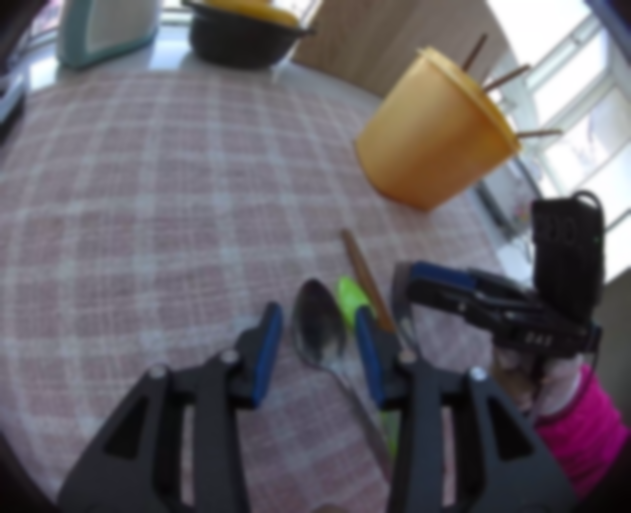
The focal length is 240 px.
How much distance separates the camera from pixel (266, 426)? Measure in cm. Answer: ~9.4 centimetres
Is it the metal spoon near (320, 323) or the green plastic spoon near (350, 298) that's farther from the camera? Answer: The green plastic spoon
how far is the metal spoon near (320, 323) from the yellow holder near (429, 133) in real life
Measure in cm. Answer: ~16.8 centimetres
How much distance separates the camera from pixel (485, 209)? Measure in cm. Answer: ~47.2 centimetres
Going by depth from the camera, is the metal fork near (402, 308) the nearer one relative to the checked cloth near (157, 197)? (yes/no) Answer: No
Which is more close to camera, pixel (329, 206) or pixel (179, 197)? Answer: Pixel (179, 197)
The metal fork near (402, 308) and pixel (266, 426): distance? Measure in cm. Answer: ~12.8 centimetres
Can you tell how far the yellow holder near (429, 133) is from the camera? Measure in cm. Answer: ~16.9 centimetres
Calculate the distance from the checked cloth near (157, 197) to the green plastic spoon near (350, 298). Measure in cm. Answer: ~13.4 centimetres
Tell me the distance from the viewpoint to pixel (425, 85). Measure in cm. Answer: ~15.3 centimetres
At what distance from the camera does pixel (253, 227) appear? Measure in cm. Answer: ~14.5 centimetres
